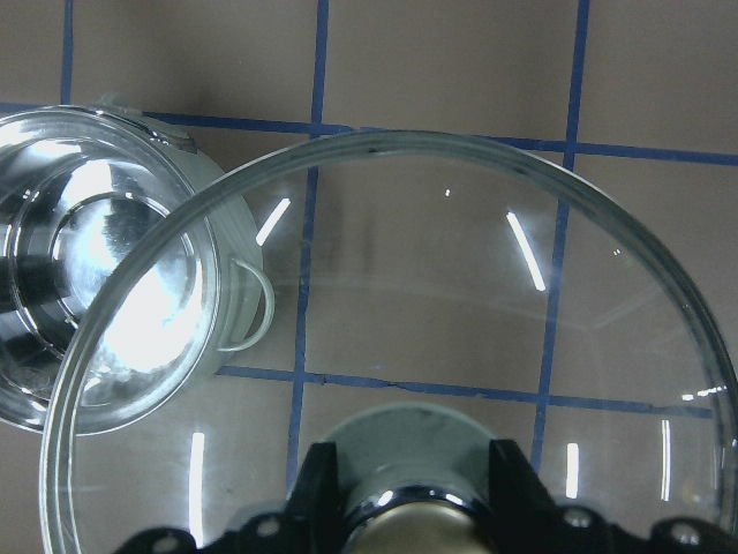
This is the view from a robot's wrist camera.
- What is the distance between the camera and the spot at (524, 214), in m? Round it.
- approximately 0.49 m
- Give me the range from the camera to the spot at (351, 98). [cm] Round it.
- approximately 50 cm
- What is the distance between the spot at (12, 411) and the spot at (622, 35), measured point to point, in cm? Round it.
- approximately 59 cm
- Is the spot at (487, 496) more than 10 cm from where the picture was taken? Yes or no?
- yes
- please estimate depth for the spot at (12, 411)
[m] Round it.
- approximately 0.40 m
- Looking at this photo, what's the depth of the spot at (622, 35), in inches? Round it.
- approximately 19 in
